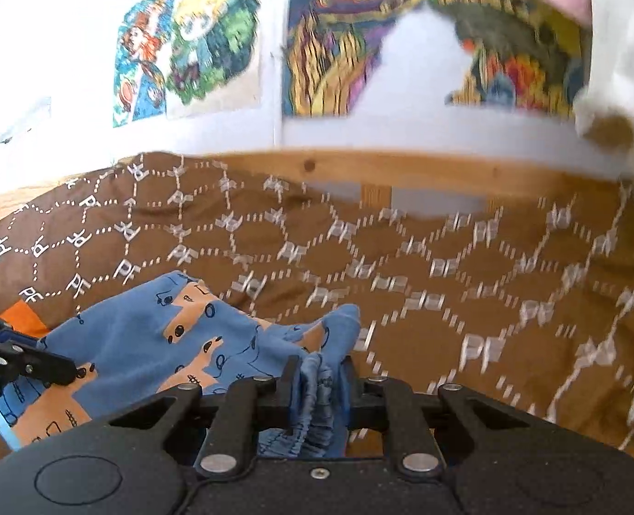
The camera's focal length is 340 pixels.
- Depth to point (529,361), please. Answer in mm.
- 211 mm
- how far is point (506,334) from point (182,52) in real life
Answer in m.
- 0.823 m
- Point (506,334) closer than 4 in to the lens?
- nope
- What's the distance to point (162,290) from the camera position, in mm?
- 237 mm
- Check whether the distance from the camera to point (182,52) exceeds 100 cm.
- nope
